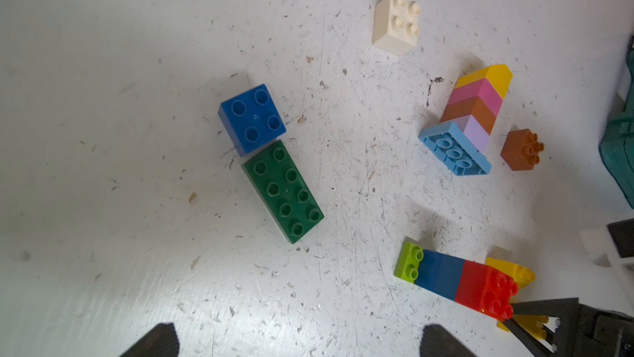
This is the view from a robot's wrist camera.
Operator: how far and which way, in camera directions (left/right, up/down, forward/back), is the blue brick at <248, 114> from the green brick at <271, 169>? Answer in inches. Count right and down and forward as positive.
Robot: [-0.5, -1.2, -0.6]
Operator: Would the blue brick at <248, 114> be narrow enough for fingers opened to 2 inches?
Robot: yes
